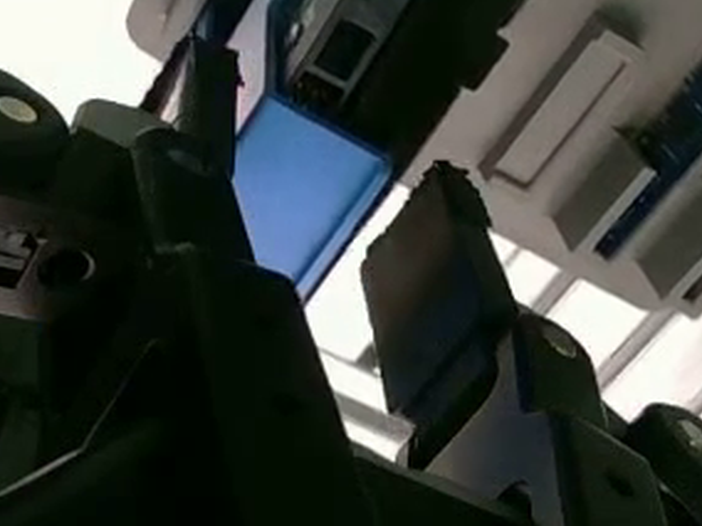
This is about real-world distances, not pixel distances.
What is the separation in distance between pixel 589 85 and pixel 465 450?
0.656ft

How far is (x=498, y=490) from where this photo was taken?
0.106 metres

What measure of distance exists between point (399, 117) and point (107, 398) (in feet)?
0.212

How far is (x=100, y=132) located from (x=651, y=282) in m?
0.248

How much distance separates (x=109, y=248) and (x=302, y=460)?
0.132 feet

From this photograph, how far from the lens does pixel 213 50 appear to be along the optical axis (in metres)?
0.146

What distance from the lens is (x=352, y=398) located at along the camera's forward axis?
0.371 m

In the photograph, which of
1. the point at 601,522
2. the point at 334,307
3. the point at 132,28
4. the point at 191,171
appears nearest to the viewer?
the point at 601,522

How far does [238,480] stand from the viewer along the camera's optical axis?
2.79 inches

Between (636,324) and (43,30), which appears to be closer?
(43,30)

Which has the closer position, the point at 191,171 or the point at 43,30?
the point at 191,171

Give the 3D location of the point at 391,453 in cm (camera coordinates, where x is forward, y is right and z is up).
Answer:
(38.5, 1.5, -7.3)

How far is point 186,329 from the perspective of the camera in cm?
8.5

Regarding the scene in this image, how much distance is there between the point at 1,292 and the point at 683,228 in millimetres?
264

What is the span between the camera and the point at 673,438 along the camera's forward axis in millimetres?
119

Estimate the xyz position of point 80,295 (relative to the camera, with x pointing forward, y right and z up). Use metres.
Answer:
(0.106, -0.030, -0.004)

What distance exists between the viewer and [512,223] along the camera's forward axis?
326 millimetres

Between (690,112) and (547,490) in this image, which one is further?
(690,112)

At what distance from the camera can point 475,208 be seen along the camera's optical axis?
0.486ft

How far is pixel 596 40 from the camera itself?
286 mm

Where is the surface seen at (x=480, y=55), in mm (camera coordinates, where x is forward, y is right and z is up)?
(138, 18, 29)

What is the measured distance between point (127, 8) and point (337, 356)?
0.481ft

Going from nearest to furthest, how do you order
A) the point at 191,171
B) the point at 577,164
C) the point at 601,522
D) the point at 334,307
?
the point at 601,522, the point at 191,171, the point at 577,164, the point at 334,307
